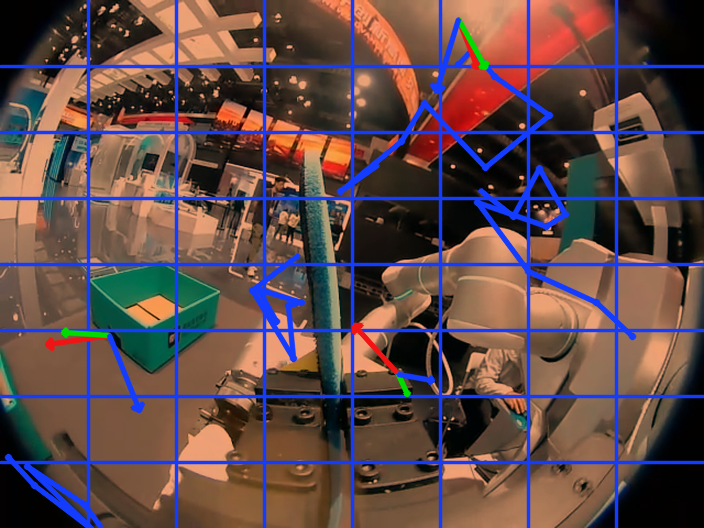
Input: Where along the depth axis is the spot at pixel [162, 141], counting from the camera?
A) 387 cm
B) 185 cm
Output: A
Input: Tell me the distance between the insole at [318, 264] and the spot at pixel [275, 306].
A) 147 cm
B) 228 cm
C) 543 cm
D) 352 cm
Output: D
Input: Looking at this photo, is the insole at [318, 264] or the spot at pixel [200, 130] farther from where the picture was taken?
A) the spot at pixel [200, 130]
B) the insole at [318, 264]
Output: A
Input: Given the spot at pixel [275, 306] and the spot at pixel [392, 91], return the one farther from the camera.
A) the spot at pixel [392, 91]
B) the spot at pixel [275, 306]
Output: A
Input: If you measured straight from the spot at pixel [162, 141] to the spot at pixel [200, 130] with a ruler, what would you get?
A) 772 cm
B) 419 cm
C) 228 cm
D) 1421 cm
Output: C
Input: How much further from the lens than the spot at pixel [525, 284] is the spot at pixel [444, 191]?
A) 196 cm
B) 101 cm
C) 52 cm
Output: A
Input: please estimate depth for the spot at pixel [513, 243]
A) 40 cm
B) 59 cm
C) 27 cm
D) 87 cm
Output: C
